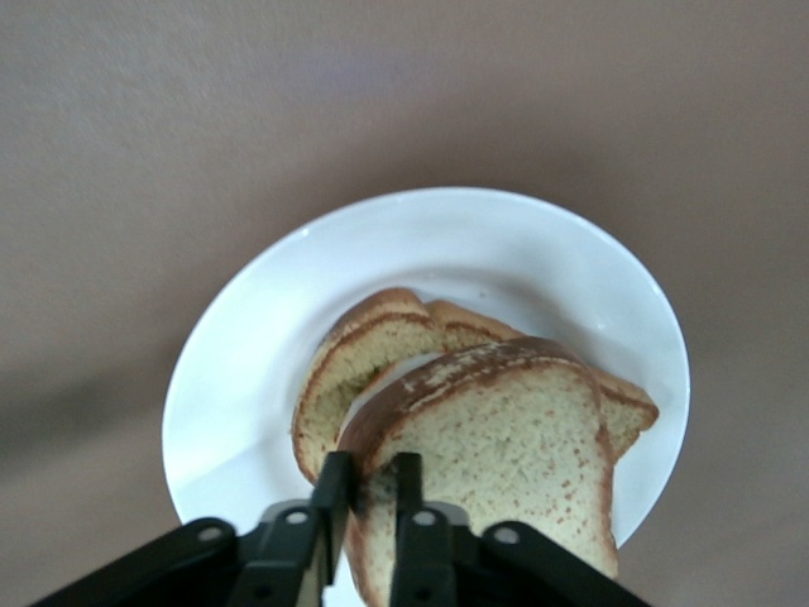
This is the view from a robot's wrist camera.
**Question:** The plate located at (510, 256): still ahead of the fingertips after they advance 3 inches in the direction they face?
(A) Yes
(B) No
**Answer:** B

**Question:** how much do we shift the wrist sideways to center the fingers on the plate
(A) right 2.0 inches
(B) left 2.0 inches
**Answer:** A

